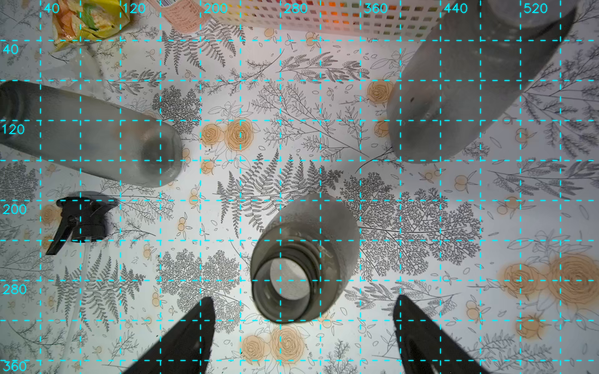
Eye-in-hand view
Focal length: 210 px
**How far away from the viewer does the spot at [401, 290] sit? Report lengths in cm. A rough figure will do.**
21 centimeters

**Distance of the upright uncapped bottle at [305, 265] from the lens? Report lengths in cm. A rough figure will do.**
9 centimeters

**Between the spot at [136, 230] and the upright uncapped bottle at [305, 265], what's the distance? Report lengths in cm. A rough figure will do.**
31 centimeters

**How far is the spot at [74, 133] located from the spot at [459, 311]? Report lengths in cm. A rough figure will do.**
38 centimeters

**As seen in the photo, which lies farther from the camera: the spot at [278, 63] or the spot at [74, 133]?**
The spot at [278, 63]

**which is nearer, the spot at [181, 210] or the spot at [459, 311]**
The spot at [459, 311]

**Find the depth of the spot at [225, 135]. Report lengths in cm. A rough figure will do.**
27 centimeters

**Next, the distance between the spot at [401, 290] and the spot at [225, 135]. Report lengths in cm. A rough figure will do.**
26 centimeters

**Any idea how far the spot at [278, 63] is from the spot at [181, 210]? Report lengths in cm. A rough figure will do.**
22 centimeters

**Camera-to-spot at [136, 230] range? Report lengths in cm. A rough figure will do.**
29 centimeters

